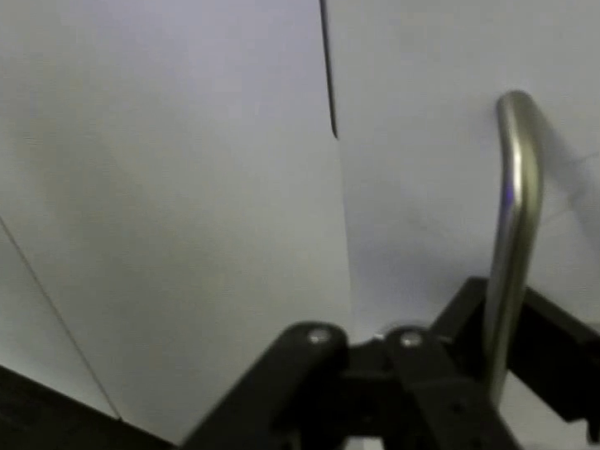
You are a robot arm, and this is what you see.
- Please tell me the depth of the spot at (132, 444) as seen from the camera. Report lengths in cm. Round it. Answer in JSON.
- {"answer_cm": 98}
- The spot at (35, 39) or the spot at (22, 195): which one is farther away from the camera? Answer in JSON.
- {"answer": "spot at (22, 195)"}
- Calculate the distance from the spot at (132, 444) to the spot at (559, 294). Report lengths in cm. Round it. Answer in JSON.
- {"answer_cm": 94}
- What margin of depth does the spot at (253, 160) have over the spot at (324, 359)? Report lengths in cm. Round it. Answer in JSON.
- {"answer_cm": 29}
